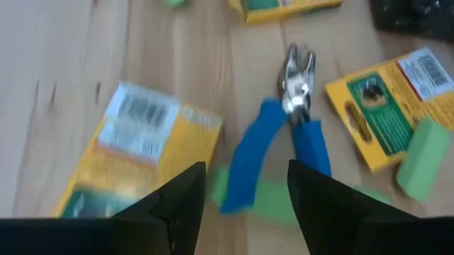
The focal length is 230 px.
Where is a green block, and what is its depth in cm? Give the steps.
Location: (419, 166)
Edges: (406, 152), (439, 166)
Apparent span = √((439 - 406)² + (166 - 152)²) = 36 px
Actual span ≈ 2.7 cm
Distance from the camera = focal length × actual span / apparent span = 230 × 2.7 / 36 = 17.2 cm
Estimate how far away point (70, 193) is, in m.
0.12
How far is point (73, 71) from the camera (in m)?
0.16
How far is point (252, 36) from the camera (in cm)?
18.9
